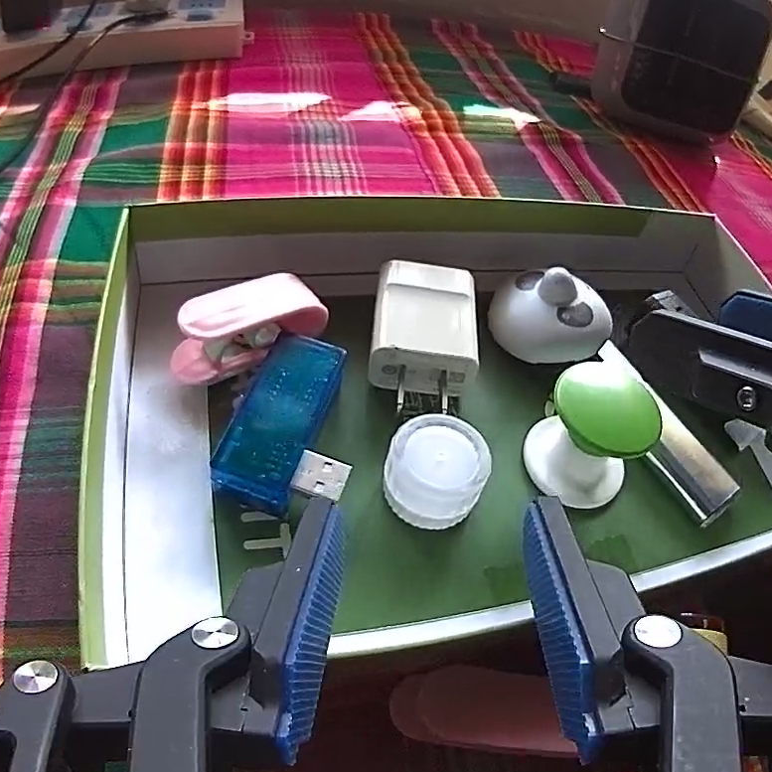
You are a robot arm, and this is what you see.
<question>Would you mind estimating how wide the white charger is (centimeters)? Number only.</question>
<answer>3.3</answer>
<question>Which has the larger depth value, the green box or the white charger?</question>
<answer>white charger</answer>
